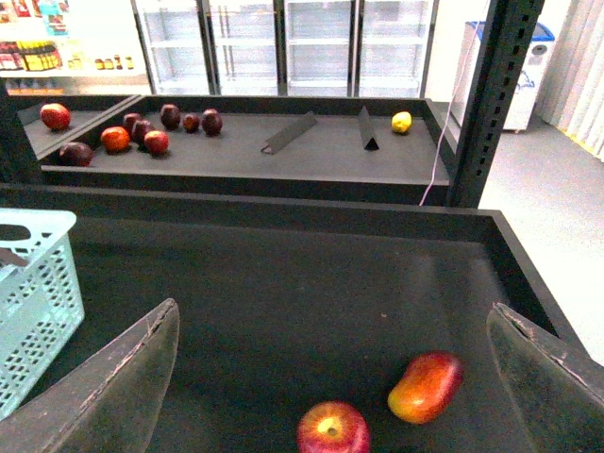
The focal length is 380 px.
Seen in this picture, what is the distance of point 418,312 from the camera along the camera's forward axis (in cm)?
63.1

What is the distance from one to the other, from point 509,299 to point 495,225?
157mm

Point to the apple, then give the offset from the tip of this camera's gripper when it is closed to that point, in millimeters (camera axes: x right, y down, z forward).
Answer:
(332, 429), offset (25, 194, 305)

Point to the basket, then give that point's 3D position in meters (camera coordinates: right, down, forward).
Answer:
(33, 293), at (-0.344, 0.081, 0.476)

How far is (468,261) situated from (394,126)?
0.72 m

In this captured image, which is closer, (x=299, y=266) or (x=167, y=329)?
(x=167, y=329)

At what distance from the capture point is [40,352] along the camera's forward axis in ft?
1.67

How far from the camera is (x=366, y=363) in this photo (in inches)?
21.45

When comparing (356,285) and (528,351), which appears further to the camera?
(356,285)

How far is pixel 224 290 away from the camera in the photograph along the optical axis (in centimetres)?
67.9

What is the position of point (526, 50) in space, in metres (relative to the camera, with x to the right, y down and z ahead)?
(0.364, -0.294, 0.605)

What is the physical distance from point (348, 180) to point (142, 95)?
1135mm

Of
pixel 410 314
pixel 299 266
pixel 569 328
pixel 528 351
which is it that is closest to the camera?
pixel 528 351

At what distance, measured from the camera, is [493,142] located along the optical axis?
701 millimetres

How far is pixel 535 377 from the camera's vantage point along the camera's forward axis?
0.08 m

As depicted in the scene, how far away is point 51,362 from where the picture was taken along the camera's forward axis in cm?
53.6

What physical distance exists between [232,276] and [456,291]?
0.41 metres

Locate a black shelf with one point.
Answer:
(311, 174)

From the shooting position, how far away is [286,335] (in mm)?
593

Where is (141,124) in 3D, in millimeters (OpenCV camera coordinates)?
(-536, -356, 1245)

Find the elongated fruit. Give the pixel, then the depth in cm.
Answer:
[425, 387], 45.6 cm
